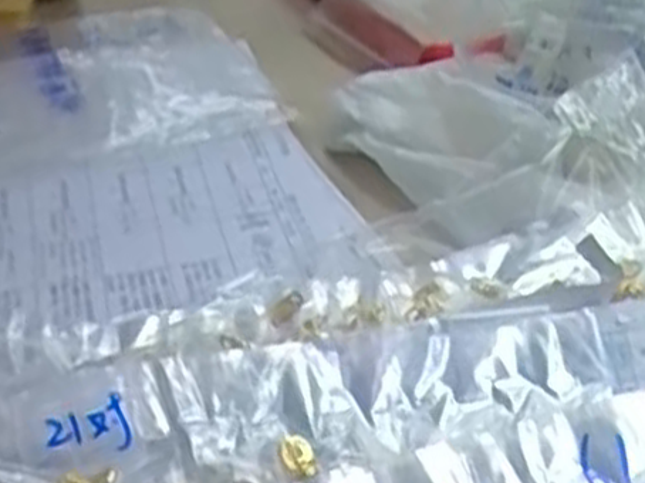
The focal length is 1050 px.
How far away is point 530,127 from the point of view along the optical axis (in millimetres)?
477

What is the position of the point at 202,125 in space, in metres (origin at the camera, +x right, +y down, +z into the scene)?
(-0.066, -0.064, 0.587)

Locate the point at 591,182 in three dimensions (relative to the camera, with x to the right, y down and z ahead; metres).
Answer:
(0.128, -0.028, 0.491)

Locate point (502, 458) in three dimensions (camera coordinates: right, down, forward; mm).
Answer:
(61, 74, 360)

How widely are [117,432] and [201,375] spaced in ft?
0.116

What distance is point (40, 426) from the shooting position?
1.195 ft

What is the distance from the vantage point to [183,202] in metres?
0.522

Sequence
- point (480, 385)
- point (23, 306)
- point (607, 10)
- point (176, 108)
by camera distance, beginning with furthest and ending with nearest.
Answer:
point (176, 108)
point (607, 10)
point (23, 306)
point (480, 385)

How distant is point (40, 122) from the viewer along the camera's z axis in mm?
608

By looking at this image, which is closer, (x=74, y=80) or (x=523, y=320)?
(x=523, y=320)

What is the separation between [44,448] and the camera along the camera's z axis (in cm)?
36.3

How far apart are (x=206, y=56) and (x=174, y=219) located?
0.605ft

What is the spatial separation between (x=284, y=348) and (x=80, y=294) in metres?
0.113

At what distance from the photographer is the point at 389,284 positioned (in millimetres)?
444

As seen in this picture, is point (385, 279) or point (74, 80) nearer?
point (385, 279)

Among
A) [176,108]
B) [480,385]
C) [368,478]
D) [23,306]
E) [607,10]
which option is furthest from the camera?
[176,108]

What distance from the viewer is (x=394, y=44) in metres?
0.658

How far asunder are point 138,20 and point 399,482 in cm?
45.3

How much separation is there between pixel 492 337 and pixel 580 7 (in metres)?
0.238

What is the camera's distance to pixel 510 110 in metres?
0.478

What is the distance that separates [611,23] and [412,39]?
0.143 metres

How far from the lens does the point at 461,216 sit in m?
0.472
